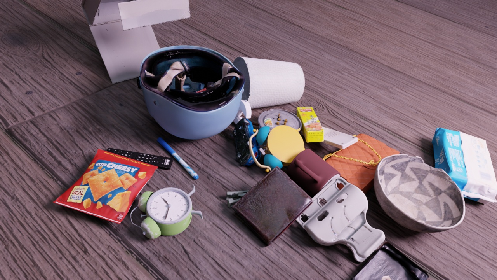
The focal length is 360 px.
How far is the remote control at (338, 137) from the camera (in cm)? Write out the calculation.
Edge pixels: (323, 130), (357, 141)
True size across the line of sight ≈ 8.5 cm
Apparent size = √((357 − 323)² + (141 − 130)²) = 36 px
Distance = focal length × true size ÷ apparent size = 360 × 8.5 ÷ 36 = 85.0 cm
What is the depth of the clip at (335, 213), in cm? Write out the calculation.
Edge pixels: (315, 195), (373, 251)
True size across the line of sight ≈ 14.8 cm
Apparent size = √((373 − 315)² + (251 − 195)²) = 81 px
Distance = focal length × true size ÷ apparent size = 360 × 14.8 ÷ 81 = 65.8 cm
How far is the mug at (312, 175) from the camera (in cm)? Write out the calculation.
Edge pixels: (295, 156), (325, 184)
True size across the line of sight ≈ 8.3 cm
Apparent size = √((325 − 295)² + (184 − 156)²) = 41 px
Distance = focal length × true size ÷ apparent size = 360 × 8.3 ÷ 41 = 72.9 cm
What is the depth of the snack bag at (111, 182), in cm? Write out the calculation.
Edge pixels: (53, 201), (156, 167)
True size across the line of sight ≈ 20.4 cm
Apparent size = √((156 − 53)² + (201 − 167)²) = 108 px
Distance = focal length × true size ÷ apparent size = 360 × 20.4 ÷ 108 = 68.0 cm
